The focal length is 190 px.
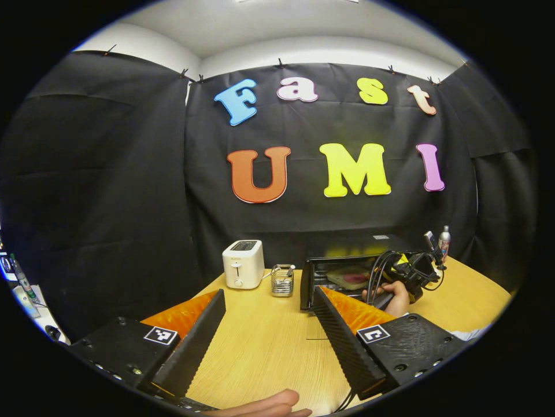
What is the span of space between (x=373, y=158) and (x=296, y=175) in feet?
1.37

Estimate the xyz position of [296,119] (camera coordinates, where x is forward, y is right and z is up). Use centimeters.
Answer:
(85.9, 10.5, 52.6)

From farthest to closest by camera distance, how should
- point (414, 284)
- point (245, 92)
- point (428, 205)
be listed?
point (245, 92), point (428, 205), point (414, 284)

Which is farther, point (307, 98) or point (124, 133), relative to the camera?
point (307, 98)

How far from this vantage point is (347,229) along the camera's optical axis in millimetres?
829

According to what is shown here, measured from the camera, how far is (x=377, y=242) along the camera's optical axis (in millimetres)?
501

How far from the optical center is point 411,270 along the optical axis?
10.61 inches

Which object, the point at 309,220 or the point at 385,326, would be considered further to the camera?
the point at 309,220

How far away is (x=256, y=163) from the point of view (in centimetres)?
88.2

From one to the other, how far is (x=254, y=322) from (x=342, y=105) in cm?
114.9

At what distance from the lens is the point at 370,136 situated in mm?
822

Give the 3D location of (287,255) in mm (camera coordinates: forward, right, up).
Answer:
(865, 50, -258)

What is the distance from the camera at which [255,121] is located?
88.2cm

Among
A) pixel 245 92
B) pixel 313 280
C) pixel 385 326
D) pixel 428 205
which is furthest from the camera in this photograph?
pixel 245 92

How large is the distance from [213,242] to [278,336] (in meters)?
0.69

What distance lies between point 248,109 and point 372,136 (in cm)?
69.4

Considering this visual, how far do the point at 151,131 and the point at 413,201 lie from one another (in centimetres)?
138.5

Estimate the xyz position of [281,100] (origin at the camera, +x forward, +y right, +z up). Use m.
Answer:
(0.860, 0.028, 0.677)

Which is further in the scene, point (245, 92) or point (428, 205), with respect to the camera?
point (245, 92)

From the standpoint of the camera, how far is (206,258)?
3.043 feet

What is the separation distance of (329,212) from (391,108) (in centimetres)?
82.8

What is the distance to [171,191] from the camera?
2.561 ft

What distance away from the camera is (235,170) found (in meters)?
0.89
